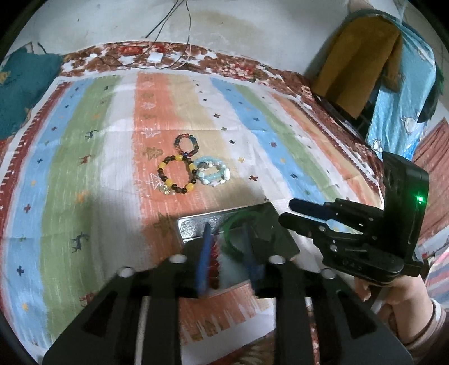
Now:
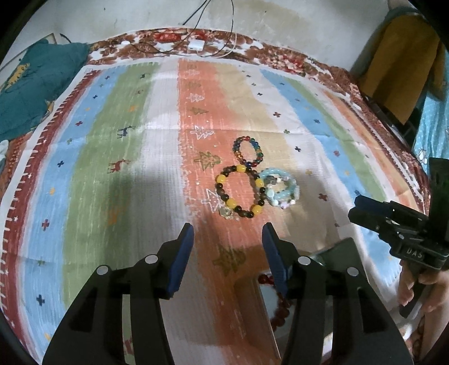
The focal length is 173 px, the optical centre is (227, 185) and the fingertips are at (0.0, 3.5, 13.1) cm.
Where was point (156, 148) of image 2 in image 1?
[114, 145]
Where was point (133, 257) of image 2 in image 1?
[94, 225]
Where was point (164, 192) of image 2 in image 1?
[118, 176]
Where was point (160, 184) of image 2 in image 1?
[116, 171]
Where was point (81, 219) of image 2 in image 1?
[57, 201]
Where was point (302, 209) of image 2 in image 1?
[232, 186]
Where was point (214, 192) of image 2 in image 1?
[156, 175]
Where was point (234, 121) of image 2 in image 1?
[178, 122]
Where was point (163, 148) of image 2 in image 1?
[120, 145]
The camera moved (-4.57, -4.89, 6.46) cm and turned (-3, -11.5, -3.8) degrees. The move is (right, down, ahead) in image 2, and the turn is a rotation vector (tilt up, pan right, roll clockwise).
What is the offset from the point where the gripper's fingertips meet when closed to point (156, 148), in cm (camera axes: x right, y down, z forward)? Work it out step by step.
Match in image 1: (114, 145)
Lens distortion: too large to triangulate
Depth by eye ≈ 25.9 cm
Right of the camera ≈ -11.6 cm
Down from the camera ≈ -6.1 cm
Offset = (right, down, depth) - fingertips = (-11.6, -6.1, 25.9) - (0.0, 3.5, 13.1) = (-11.6, -9.6, 12.8) cm
Between the fingers? no
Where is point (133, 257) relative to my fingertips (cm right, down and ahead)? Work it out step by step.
Match in image 1: (94, 225)
Lens distortion: too large to triangulate
Depth by eye ≈ 16.3 cm
Right of the camera ≈ -10.7 cm
Down from the camera ≈ 8.2 cm
Offset = (right, down, depth) - fingertips = (-10.7, 8.2, 16.3) - (0.0, 3.5, 13.1) = (-10.7, 4.7, 3.2) cm
Between the fingers? no
